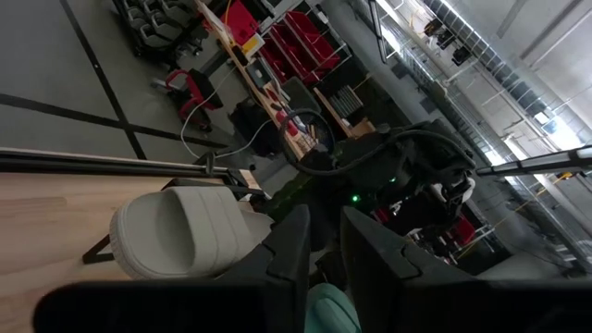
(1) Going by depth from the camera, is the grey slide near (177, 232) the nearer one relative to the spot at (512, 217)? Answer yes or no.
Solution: Yes.
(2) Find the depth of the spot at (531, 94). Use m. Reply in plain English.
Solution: The spot at (531, 94) appears at a camera distance of 3.089 m.
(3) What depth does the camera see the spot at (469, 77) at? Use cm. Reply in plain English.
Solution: The distance from the camera to the spot at (469, 77) is 384.8 cm.
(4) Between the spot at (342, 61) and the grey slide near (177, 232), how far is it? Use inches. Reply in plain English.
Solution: Going straight from the grey slide near (177, 232) to the spot at (342, 61) covers 203.3 in.
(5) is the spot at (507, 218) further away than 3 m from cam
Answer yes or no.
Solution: Yes.
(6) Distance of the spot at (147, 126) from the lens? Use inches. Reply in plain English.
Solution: The estimated depth of the spot at (147, 126) from the camera is 91.1 in.
